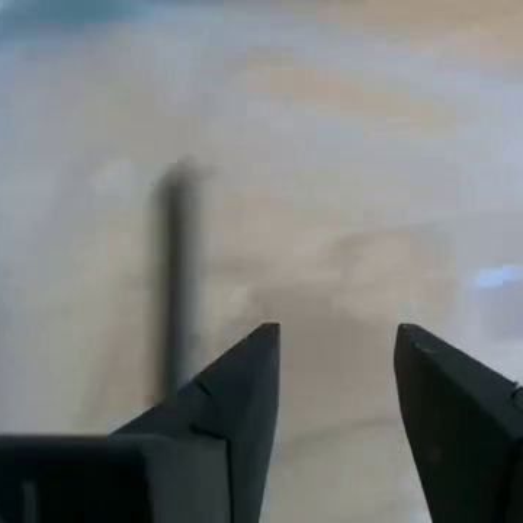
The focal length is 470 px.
> Is the dark stick at pixel column 175, row 276 left or right of the gripper, and by how much in inches? Answer in a sentence.
The arm's lateral step to align the jaws with the dark stick at pixel column 175, row 276 is 2.1 in to the left.
> How far must the jaws travel forward to reach the level of the dark stick at pixel column 175, row 276 in inches? Answer in a sentence.
The dark stick at pixel column 175, row 276 lies ahead of the gripper tips, along the gripper axis, by 2.1 in.
